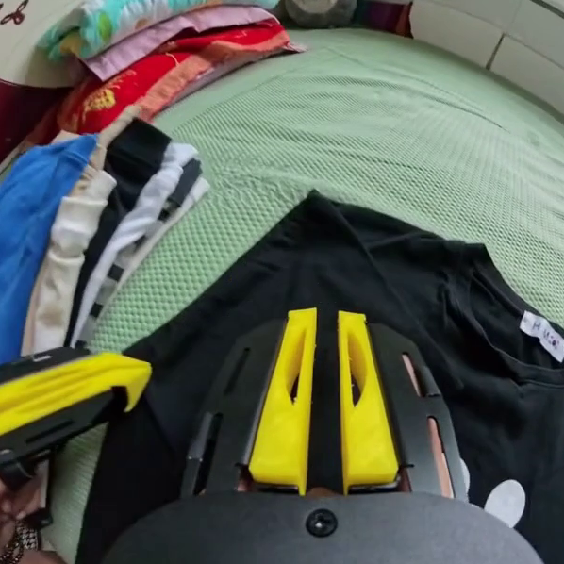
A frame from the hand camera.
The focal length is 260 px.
Question: Not the pixel distance, the real one: how far is the spot at (x=294, y=111) from the spot at (x=382, y=540)?
Answer: 450 mm

Question: Check whether the spot at (x=332, y=181) lies at a greater depth than the spot at (x=382, y=540). Write 1 for yes and 0 for no.
Answer: 1

Question: farther from camera: the spot at (x=333, y=465) or the spot at (x=363, y=225)?
Answer: The spot at (x=363, y=225)

Question: Does the gap between the lens and the spot at (x=355, y=147) exceed 500 mm? Write 1 for yes and 0 for no.
Answer: 0

